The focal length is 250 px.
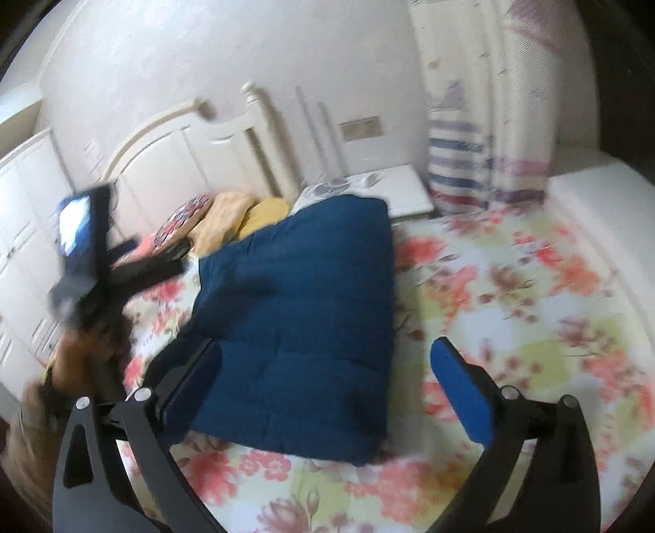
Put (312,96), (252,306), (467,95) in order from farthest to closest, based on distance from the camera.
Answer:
(312,96)
(467,95)
(252,306)

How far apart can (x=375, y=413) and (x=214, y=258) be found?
27.7 cm

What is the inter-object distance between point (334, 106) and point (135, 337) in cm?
104.7

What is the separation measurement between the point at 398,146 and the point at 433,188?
0.325 metres

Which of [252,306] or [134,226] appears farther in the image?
[134,226]

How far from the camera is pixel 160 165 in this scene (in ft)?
3.583

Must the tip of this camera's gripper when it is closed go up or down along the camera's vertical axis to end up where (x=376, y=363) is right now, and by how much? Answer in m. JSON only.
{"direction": "down", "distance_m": 0.036}

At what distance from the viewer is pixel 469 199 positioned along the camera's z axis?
701 mm

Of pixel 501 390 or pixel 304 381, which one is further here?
pixel 304 381

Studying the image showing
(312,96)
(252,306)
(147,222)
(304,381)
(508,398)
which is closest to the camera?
(508,398)

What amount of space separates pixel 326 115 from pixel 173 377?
1.092 meters

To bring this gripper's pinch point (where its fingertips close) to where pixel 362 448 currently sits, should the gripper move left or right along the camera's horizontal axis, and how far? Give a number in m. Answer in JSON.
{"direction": "right", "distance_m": 0.024}

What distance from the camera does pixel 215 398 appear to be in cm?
16.8

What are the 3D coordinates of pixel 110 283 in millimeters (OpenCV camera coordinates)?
(-181, 11, 153)

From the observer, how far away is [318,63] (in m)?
0.766

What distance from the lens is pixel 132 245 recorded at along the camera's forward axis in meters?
0.265

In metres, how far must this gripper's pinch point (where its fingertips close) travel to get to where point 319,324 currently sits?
0.070

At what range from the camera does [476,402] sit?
0.227 ft

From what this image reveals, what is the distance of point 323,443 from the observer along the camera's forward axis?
142 mm

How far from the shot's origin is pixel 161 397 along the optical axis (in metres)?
0.066

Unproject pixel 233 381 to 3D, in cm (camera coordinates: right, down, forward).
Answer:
(-7.4, 8.7, 17.5)

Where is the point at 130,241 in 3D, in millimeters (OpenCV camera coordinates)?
(-266, -38, 264)

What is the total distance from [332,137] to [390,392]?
1030 millimetres

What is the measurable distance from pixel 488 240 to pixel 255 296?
34.3cm

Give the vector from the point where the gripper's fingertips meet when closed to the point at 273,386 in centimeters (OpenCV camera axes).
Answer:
(-4.0, 4.9, 3.9)

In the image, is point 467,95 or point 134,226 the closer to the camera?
point 467,95

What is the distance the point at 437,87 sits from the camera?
0.553 metres
